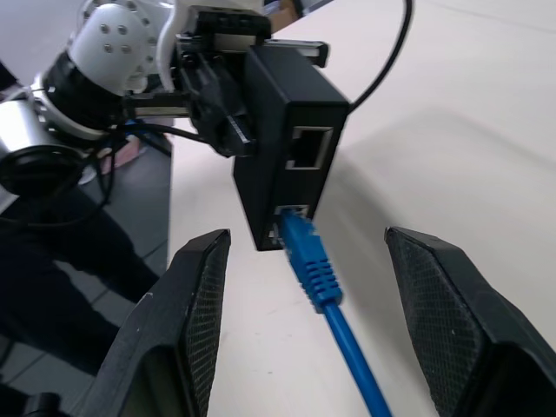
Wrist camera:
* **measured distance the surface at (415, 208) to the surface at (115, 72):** 21.9 centimeters.
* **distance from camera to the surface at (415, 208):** 22.5 centimeters.
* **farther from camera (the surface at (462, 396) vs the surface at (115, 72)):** The surface at (115, 72).
